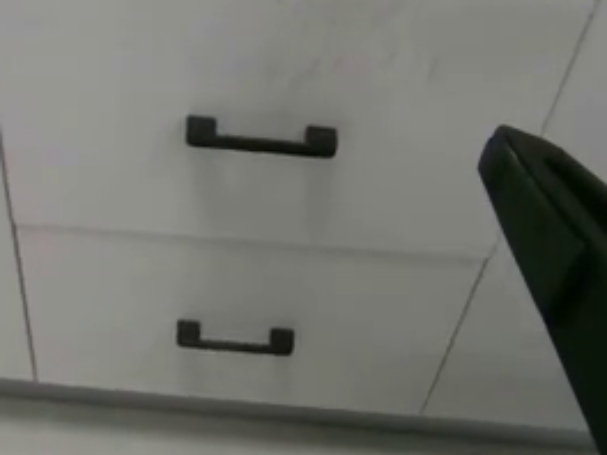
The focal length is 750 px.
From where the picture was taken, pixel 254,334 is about 64.3cm away.
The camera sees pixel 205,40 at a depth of 46.2cm.
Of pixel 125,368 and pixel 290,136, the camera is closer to pixel 290,136.
